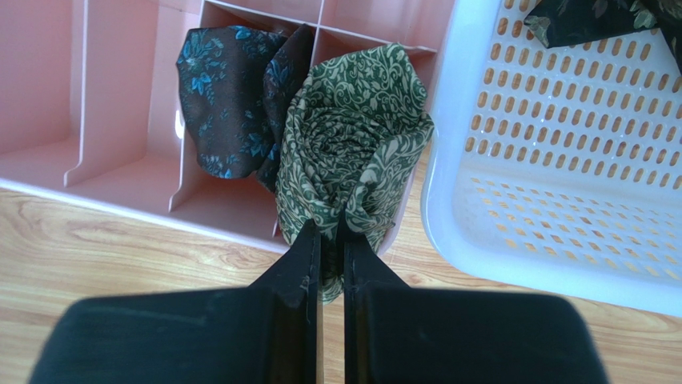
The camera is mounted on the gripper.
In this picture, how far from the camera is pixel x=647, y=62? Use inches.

9.0 inches

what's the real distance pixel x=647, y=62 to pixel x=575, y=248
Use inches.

5.8 inches

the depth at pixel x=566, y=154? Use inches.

9.7 inches

